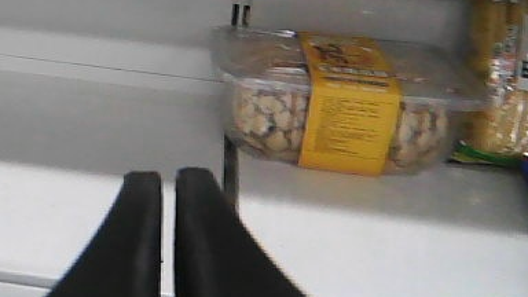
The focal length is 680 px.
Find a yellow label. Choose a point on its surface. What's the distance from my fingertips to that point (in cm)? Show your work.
Where the fingertips would meet: pixel (164, 218), depth ≈ 12.0 cm
Yellow label: pixel (355, 90), depth ≈ 56.9 cm
Ahead = object depth - fingertip depth = 56.9 - 12.0 = 44.9 cm
Right of the fingertips ≈ 15.9 cm
Down from the fingertips ≈ 0.5 cm
Straight-line distance = √(ahead² + right² + down²) = √(44.9² + 15.9² + 0.5²) = 47.6 cm
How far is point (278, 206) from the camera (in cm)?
55.9
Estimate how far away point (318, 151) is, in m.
0.602
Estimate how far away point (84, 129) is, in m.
0.661
